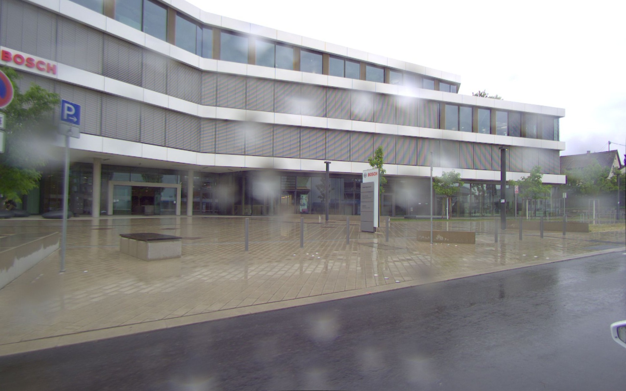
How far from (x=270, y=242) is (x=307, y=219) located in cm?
1719

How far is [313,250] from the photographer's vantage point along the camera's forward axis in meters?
9.04

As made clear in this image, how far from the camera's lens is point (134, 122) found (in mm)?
25088

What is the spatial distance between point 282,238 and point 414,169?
27.1m

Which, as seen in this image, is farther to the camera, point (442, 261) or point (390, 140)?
point (390, 140)

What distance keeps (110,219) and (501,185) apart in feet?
99.8

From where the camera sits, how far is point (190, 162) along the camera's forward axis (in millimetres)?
28921

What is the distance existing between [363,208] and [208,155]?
18563 mm

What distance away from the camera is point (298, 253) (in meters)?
10.1

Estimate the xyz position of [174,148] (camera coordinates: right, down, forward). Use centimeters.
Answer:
(-1193, -399, 2718)

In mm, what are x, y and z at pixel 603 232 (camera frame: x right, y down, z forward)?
(13768, 1582, 15371)

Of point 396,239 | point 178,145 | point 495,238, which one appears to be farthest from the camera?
point 178,145

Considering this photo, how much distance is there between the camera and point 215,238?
38.0 feet

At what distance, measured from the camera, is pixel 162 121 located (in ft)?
88.0

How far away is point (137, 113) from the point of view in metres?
25.3

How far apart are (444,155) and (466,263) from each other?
32390 millimetres

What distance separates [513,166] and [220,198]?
1410 inches

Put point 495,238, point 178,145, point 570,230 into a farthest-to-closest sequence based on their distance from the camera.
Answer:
point 178,145 > point 570,230 > point 495,238

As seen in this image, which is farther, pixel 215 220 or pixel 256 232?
pixel 215 220

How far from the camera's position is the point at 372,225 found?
50.5 feet

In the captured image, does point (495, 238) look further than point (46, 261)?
Yes

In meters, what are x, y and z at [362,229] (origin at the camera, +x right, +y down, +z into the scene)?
(2.30, 1.50, 15.63)

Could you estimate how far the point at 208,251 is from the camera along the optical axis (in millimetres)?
8714
